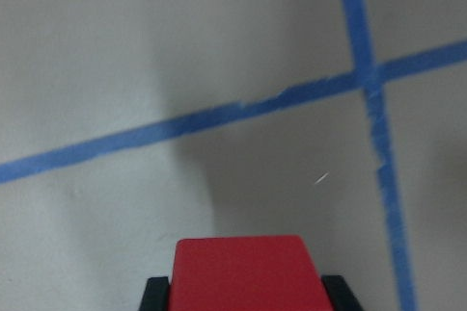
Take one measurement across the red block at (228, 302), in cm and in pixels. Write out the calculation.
Real span ≈ 4.8 cm
Edges: (170, 302), (329, 302)
Span in pixels = 329 − 170 = 159 px
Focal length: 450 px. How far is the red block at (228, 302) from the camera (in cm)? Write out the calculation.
Distance from the camera = focal length × real span / span in pixels = 450 × 4.8 / 159 = 13.6 cm
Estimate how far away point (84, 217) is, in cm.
23.6
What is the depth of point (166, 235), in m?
0.24
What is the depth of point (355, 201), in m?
0.23
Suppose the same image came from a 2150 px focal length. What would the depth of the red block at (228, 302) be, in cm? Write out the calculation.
Distance from the camera = focal length × real span / span in pixels = 2150 × 4.8 / 159 = 64.9 cm
